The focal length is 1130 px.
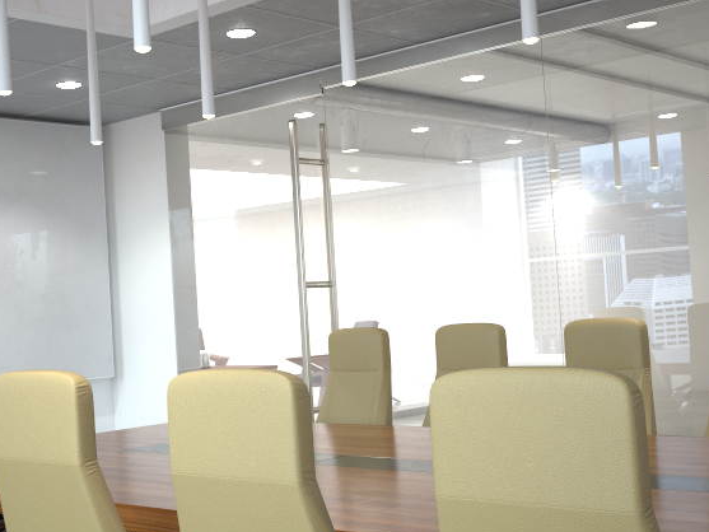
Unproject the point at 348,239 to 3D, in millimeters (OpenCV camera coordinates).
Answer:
(-57, -212, 9200)

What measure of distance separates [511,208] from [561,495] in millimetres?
6223

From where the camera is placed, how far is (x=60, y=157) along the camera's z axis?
10592 millimetres

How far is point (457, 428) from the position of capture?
89.7 inches

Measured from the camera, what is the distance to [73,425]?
307cm

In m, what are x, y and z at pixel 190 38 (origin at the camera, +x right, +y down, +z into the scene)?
(-1.17, -1.62, 7.96)

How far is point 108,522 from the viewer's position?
310 cm

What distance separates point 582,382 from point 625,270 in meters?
5.78

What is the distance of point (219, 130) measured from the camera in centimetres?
1012

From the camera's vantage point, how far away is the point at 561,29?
7.96m

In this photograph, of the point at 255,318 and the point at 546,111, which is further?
the point at 255,318

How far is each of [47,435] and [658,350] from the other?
5.28 m

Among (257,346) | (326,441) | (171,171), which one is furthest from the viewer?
(171,171)

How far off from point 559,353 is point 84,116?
5.19 meters

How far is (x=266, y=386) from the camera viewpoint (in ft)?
8.55

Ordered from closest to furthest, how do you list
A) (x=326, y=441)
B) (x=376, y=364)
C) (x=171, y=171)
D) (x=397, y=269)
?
(x=326, y=441)
(x=376, y=364)
(x=397, y=269)
(x=171, y=171)

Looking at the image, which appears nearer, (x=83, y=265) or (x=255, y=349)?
(x=255, y=349)

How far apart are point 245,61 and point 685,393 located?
4059 mm

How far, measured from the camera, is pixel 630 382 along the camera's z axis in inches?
82.2

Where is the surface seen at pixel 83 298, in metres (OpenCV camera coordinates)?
(-2.61, 0.31, 10.69)

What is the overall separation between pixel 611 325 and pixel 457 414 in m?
3.74

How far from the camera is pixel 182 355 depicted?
10.5 meters
